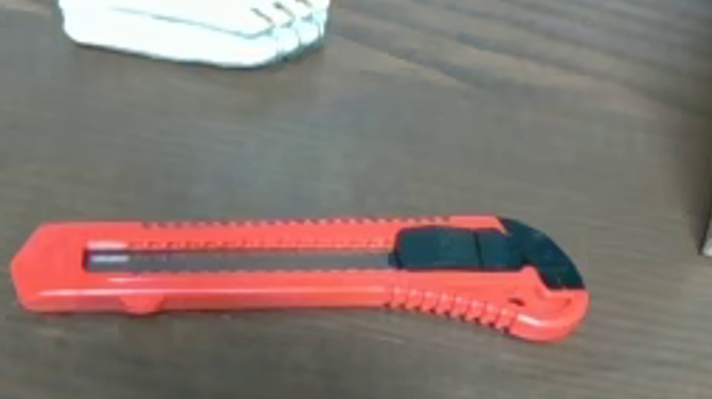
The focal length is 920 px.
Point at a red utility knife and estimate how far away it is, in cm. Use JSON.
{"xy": [479, 271], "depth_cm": 24.0}
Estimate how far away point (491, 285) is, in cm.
23.8
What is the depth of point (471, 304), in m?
0.237
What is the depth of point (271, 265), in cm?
23.7
